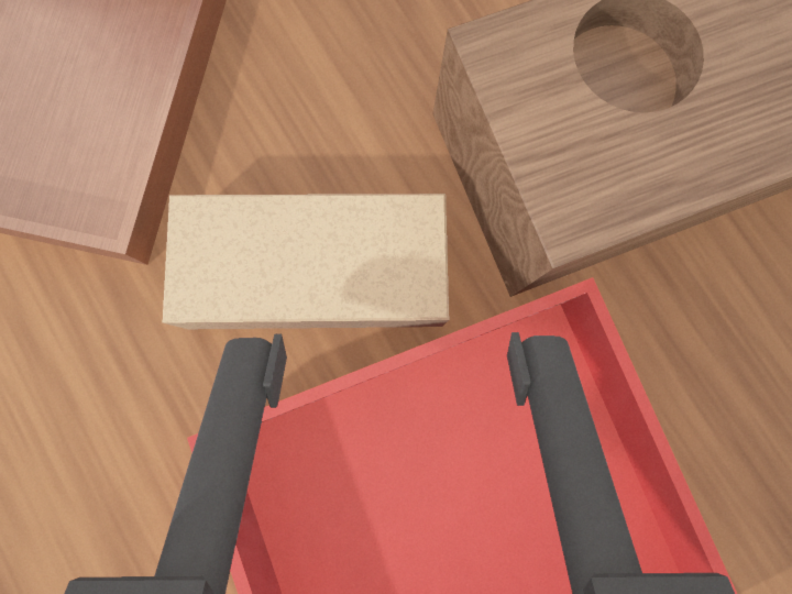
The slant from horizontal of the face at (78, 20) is 0 degrees.
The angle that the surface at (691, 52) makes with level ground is 90 degrees.
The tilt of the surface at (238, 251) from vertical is 90 degrees.
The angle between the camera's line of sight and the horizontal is 81 degrees.
